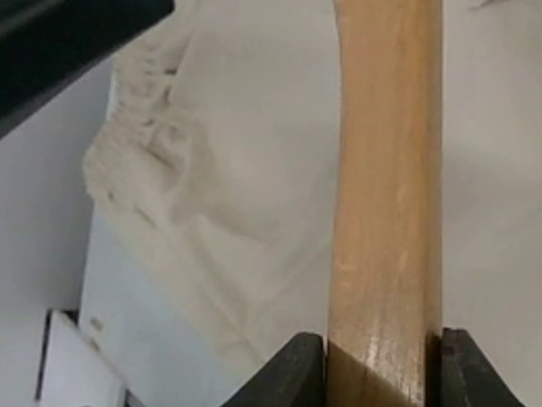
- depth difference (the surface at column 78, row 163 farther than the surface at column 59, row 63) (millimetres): 618
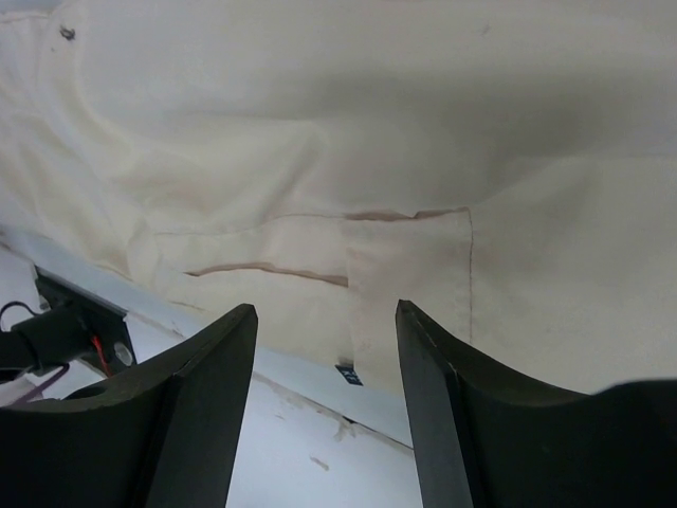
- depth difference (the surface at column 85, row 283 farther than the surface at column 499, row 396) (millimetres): 377
